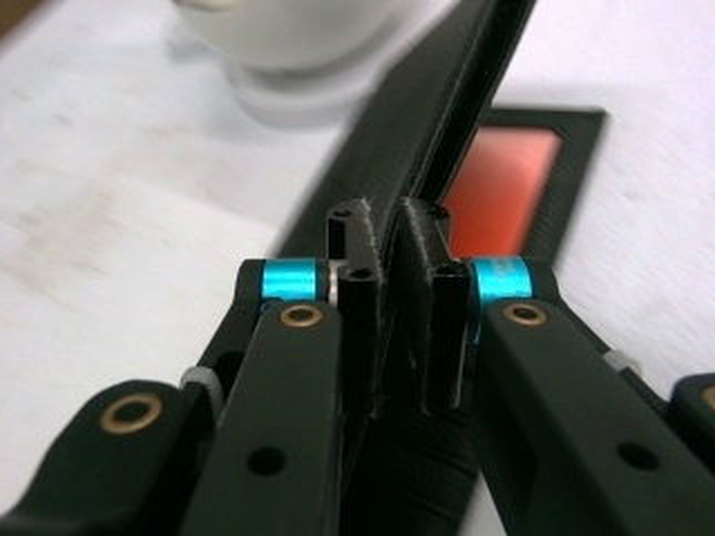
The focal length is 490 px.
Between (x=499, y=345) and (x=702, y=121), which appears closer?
(x=499, y=345)

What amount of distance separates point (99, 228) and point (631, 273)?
26.0 centimetres

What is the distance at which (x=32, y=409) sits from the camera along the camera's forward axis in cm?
21.0

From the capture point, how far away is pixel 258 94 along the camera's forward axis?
0.865ft

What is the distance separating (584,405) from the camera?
0.191ft

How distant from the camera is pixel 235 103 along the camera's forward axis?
293 millimetres

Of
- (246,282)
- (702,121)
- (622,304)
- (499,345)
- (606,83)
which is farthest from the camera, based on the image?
(606,83)

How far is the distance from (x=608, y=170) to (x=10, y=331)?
0.288m

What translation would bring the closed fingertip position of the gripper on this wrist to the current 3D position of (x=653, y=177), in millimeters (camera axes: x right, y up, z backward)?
(93, 37, -51)

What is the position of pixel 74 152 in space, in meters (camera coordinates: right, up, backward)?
(-0.200, 0.081, -0.337)

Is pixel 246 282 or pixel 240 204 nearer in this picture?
pixel 246 282

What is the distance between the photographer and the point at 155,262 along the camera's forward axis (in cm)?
23.5

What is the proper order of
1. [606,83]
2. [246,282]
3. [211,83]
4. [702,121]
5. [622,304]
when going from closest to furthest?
[246,282] < [622,304] < [702,121] < [606,83] < [211,83]

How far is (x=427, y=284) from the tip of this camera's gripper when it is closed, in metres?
0.028

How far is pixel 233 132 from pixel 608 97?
189 mm

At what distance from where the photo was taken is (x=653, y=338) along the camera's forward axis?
0.136 metres

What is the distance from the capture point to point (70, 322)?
23.3 cm

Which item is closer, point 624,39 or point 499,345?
point 499,345

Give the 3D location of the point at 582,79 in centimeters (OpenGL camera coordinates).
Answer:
(9.2, 7.8, -20.1)

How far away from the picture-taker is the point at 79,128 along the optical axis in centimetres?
35.8

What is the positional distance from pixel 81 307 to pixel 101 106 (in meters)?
0.202

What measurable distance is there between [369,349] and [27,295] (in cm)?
25.1

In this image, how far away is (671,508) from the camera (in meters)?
0.045

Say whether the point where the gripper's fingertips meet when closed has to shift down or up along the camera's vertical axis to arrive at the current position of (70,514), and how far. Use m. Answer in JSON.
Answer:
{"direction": "down", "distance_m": 0.017}

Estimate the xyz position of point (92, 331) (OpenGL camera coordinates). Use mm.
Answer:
(-124, -30, -223)

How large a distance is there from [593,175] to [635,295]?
1.96 inches

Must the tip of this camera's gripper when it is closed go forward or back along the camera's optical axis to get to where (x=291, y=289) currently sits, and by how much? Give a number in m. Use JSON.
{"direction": "back", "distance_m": 0.023}
